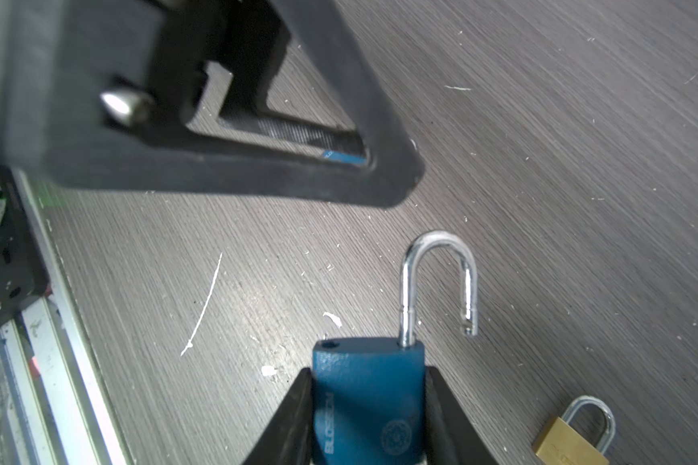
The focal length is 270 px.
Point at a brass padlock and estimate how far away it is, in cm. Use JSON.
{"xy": [561, 447], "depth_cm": 17.0}
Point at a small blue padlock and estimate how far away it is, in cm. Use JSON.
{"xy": [368, 371], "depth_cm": 8.4}
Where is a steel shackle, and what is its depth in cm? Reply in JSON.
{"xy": [585, 400], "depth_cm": 17.9}
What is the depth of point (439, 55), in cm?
25.3
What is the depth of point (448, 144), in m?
0.23
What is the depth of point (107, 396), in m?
0.21
